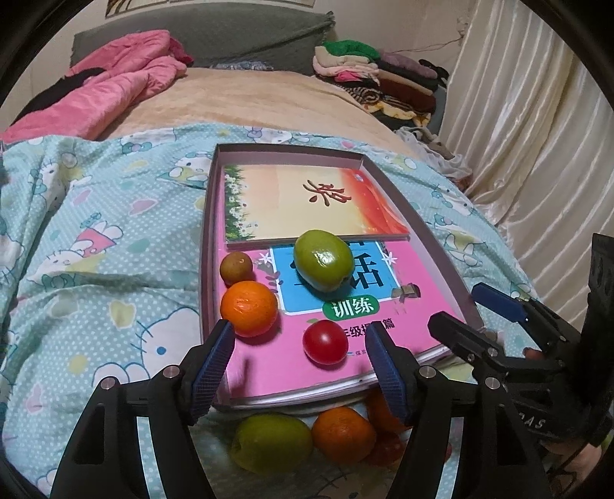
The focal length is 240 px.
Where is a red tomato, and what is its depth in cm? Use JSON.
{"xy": [325, 342], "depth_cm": 14.1}
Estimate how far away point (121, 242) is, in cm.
16.8
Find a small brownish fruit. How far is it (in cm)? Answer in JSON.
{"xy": [236, 267], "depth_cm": 16.5}
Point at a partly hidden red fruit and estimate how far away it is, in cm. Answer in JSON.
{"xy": [384, 449], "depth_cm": 11.1}
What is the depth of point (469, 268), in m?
0.26
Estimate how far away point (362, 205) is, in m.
0.27
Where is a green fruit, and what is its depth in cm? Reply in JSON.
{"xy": [324, 259], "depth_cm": 17.2}
